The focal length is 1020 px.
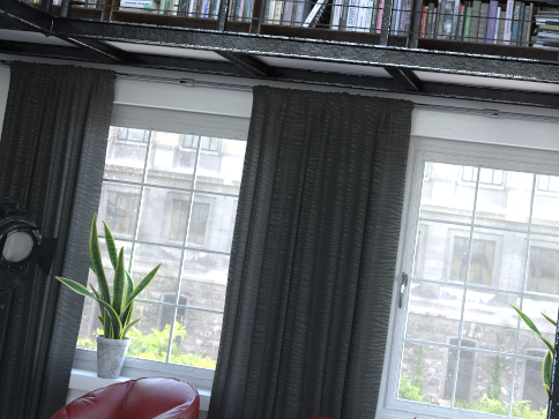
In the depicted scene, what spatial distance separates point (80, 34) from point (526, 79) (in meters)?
2.27

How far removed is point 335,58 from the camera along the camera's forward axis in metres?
4.89

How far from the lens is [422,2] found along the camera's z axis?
545 cm

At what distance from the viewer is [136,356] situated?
20.6 ft

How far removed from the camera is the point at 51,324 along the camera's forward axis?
6.15 metres

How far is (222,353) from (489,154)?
1875mm

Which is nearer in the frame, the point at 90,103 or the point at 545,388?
the point at 545,388

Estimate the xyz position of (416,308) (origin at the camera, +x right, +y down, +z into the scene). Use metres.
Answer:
(0.78, 0.56, 5.84)

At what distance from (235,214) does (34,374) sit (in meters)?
1.46

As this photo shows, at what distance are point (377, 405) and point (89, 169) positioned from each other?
7.04 feet

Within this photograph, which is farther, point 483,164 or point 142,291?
point 142,291

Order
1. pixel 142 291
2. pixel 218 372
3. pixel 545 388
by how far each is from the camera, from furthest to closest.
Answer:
1. pixel 142 291
2. pixel 218 372
3. pixel 545 388

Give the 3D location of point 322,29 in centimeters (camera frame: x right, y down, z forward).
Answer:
(24, -99, 560)

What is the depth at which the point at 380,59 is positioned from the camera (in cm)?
486

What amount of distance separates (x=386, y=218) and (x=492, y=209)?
24.6 inches

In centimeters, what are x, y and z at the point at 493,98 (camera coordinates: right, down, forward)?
(118, -61, 556)

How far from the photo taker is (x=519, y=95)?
553 centimetres

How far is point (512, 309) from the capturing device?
5686 mm

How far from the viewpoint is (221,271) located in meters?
6.16

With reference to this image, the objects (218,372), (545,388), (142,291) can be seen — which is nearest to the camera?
(545,388)

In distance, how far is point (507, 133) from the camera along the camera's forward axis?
220 inches

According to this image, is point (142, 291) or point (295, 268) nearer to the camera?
point (295, 268)

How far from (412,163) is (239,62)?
1166 mm
